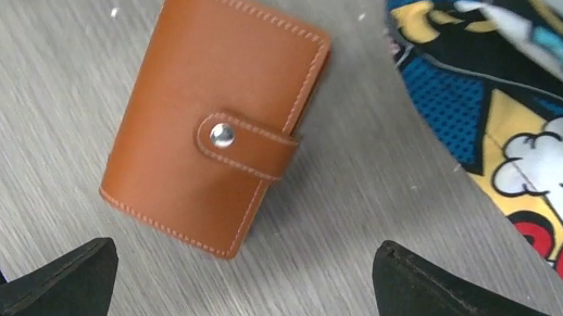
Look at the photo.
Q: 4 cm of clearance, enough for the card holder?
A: No.
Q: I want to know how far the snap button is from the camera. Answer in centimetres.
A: Roughly 19.3 cm.
